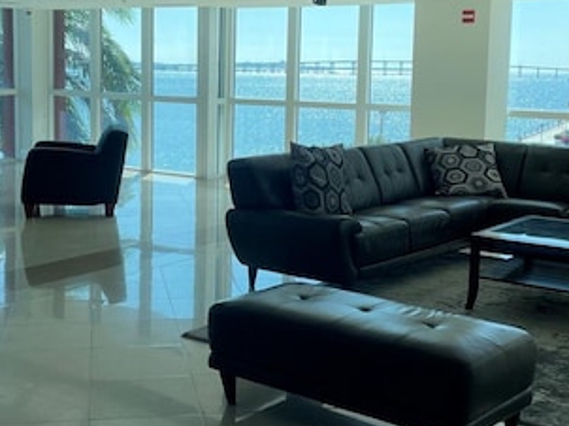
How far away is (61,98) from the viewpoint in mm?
12433

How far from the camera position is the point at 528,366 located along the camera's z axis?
3362 mm

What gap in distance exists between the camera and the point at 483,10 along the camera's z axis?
27.7 ft

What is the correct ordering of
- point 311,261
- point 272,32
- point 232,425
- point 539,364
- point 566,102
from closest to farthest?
point 232,425 < point 539,364 < point 311,261 < point 566,102 < point 272,32

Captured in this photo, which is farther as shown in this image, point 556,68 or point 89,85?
point 89,85

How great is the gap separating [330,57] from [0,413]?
7557mm

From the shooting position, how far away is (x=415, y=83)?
8914mm

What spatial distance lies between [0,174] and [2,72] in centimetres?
215

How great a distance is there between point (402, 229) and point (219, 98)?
19.1ft

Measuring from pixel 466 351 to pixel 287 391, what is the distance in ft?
2.56

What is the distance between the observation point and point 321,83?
1042 cm

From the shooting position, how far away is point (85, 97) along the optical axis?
12.1 metres

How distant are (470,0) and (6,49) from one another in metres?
7.09

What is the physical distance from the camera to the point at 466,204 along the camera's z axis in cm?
653

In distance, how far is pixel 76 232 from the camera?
7319 mm

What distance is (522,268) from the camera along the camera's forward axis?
18.3 feet

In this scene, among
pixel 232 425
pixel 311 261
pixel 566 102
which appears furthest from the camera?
pixel 566 102

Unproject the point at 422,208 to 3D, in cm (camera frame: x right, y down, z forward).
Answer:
(102, -4, 622)

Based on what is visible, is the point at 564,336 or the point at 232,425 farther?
the point at 564,336

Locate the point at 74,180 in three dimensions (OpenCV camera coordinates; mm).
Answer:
(-2015, -320, 8007)

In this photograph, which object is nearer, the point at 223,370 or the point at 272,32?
the point at 223,370

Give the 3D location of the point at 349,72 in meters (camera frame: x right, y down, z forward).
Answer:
(0.79, -1.72, 10.21)

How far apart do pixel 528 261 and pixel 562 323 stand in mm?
876
